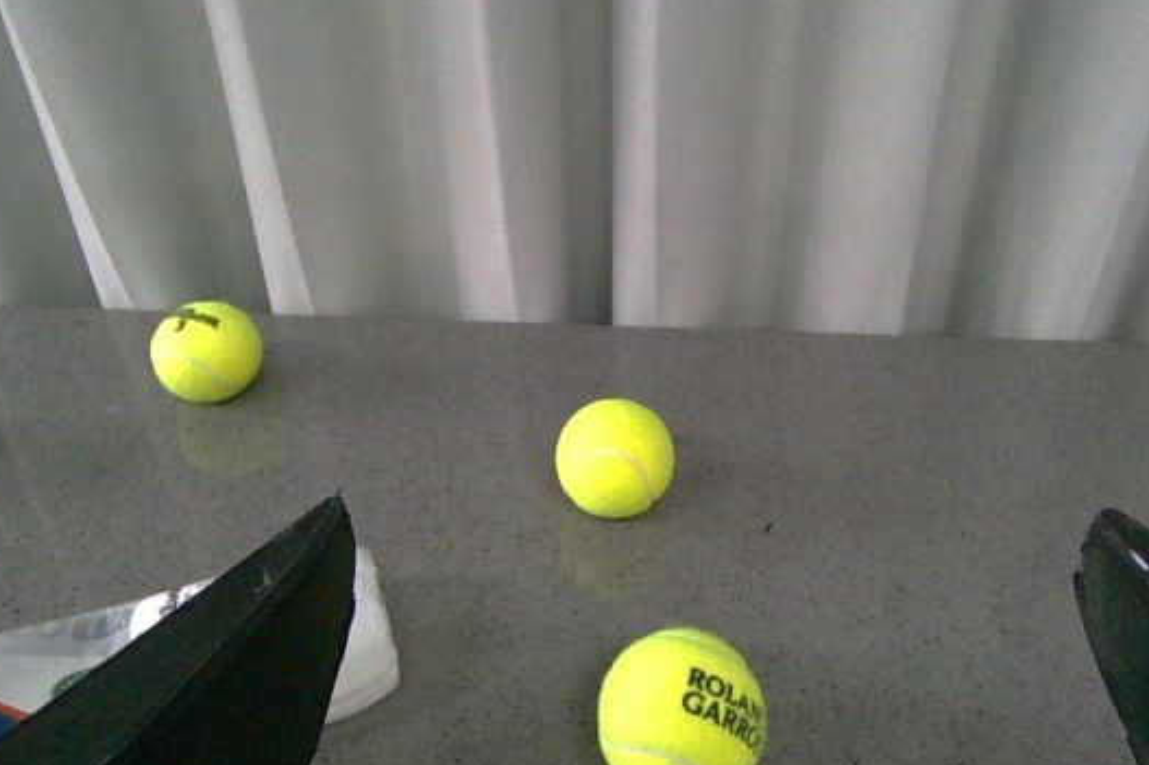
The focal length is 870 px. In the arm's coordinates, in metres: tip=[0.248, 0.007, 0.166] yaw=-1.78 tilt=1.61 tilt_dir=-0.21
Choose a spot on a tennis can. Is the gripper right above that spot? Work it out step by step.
Tennis can: pixel (64, 657)
Going straight down, the gripper lands: below the picture
Offset right in the picture: about -0.257 m
Offset up in the picture: about 0.180 m
Picture right, in the arm's axes = (cos(yaw), sin(yaw)) = (cos(-1.78), sin(-1.78)) = (-0.208, -0.978)
Picture up, in the arm's axes = (-sin(yaw), cos(yaw)) = (0.978, -0.208)
Move = offset right * picture right + offset up * picture up = -0.257 * (-0.208, -0.978) + 0.180 * (0.978, -0.208) = (0.229, 0.214) m
Target = tip + move = (0.248, 0.007) + (0.229, 0.214) = (0.477, 0.221) m
Length of the move = sqrt(0.229^2 + 0.214^2) = 0.313 m
Lined up (within 0.02 m)? 0.313 >= 0.02, so no
